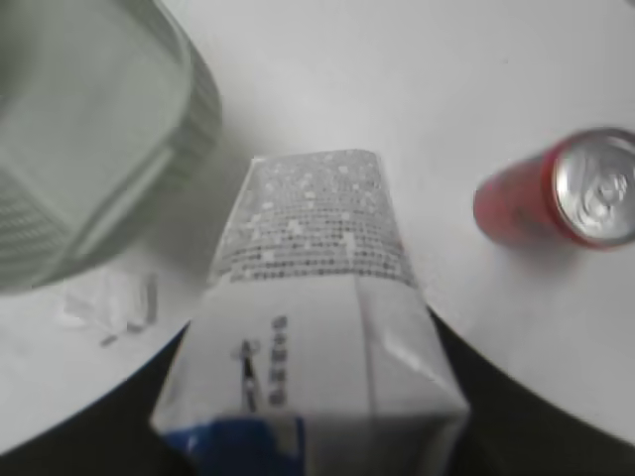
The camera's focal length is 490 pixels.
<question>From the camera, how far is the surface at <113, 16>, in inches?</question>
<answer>13.3 in</answer>
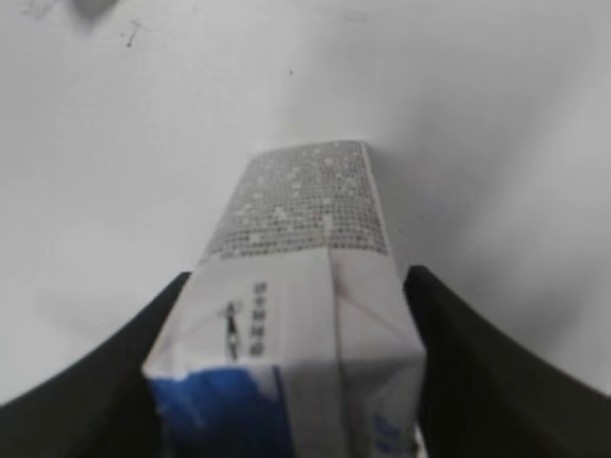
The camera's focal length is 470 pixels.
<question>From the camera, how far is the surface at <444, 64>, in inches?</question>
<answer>5.7 in</answer>
